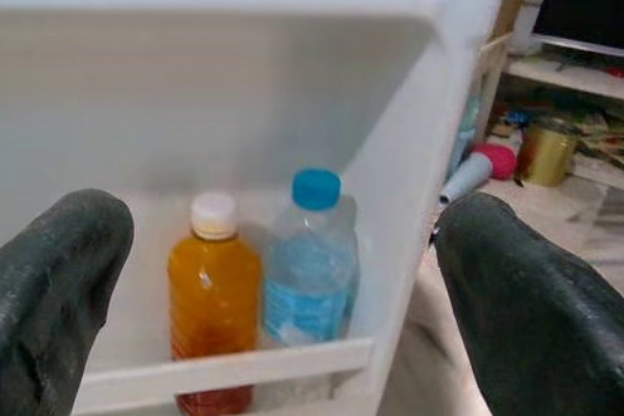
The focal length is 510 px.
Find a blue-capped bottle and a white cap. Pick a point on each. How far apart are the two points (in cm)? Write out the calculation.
Blue-capped bottle: at (310, 257), depth ≈ 32.6 cm
White cap: at (211, 208), depth ≈ 31.4 cm
Difference across the image ≈ 7.0 cm
Depth difference = 32.6 − 31.4 = 1.2 cm
Total distance = √(difference across the image² + depth difference²) = √(7.0² + 1.2²) = 7.1 cm
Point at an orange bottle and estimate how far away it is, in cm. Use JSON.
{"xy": [215, 270], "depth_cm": 32.5}
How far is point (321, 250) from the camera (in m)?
0.325
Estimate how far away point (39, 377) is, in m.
0.065
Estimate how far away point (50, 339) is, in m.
0.067
